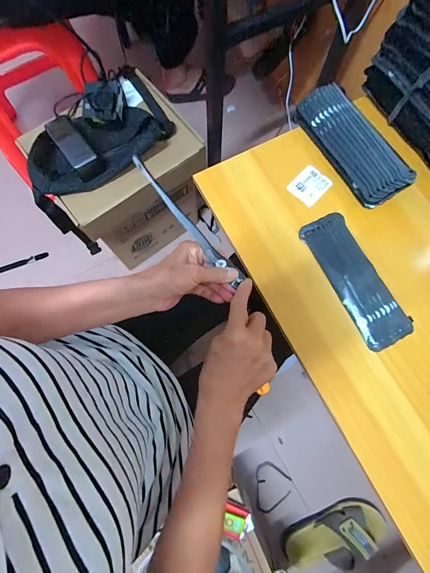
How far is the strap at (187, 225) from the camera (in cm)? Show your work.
Edge pixels: (133, 162), (241, 283)
Actual size across the view ≈ 19.1 cm
Size in the image = √((241 − 133)² + (283 − 162)²) = 162 px
Focal length ≈ 300 px
Depth = focal length × actual size ÷ size in the image = 300 × 19.1 ÷ 162 = 35.4 cm
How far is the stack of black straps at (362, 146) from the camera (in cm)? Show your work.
Edge pixels: (307, 96), (395, 195)
Actual size across the view ≈ 20.5 cm
Size in the image = √((395 − 307)² + (195 − 96)²) = 132 px
Depth = focal length × actual size ÷ size in the image = 300 × 20.5 ÷ 132 = 46.6 cm
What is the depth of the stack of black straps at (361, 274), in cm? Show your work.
Edge pixels: (319, 218), (396, 343)
Actual size across the view ≈ 21.0 cm
Size in the image = √((396 − 319)² + (343 − 218)²) = 147 px
Depth = focal length × actual size ÷ size in the image = 300 × 21.0 ÷ 147 = 42.9 cm
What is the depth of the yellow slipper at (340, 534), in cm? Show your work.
Edge pixels: (288, 566), (384, 518)
Actual size across the view ≈ 26.1 cm
Size in the image = √((384 − 288)² + (566 − 518)²) = 107 px
Depth = focal length × actual size ÷ size in the image = 300 × 26.1 ÷ 107 = 73.2 cm
